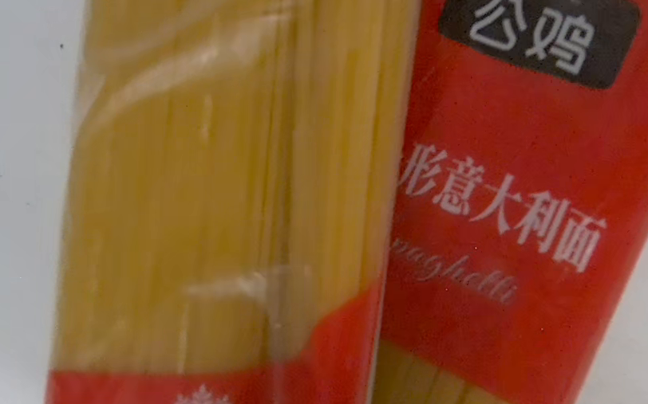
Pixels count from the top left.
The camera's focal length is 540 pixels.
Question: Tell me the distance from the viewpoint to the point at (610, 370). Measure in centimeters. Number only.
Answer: 13.8

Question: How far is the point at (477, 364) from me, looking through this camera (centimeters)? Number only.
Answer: 11.2

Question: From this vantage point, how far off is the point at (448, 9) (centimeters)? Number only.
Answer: 13.2

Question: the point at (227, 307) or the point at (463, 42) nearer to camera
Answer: point at (227, 307)

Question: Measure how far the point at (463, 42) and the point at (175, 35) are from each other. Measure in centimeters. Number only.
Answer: 6.4

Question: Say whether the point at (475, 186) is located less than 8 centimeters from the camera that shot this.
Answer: no

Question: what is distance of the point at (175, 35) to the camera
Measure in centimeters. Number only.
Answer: 11.3

